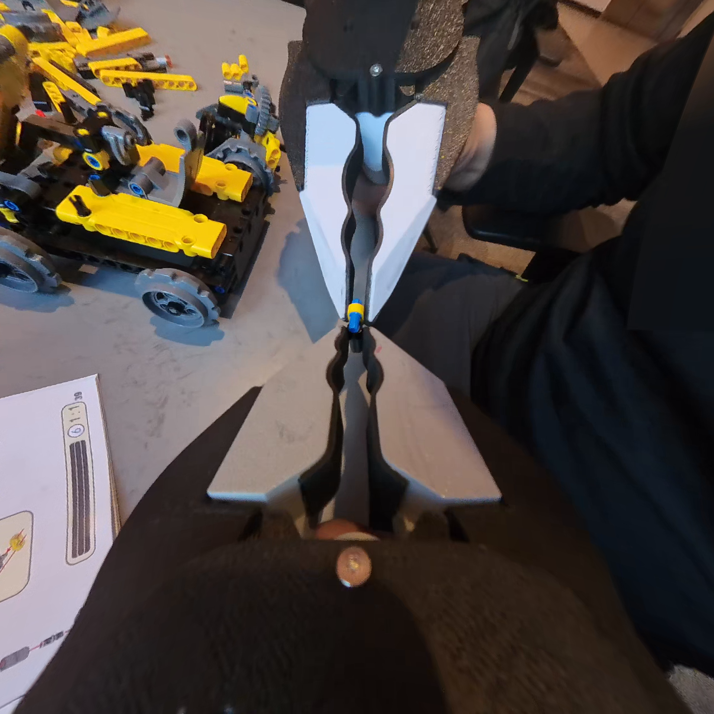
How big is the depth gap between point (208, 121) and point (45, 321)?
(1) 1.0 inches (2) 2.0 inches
2
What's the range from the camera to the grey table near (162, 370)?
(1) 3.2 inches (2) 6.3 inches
2
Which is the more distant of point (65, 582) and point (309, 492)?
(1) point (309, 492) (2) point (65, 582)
2
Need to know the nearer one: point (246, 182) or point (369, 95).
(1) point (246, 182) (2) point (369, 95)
2
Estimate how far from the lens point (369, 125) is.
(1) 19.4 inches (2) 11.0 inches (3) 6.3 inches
3
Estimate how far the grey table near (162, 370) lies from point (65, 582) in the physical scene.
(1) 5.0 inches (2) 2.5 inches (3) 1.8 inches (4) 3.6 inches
4
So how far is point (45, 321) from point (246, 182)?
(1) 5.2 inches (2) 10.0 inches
1
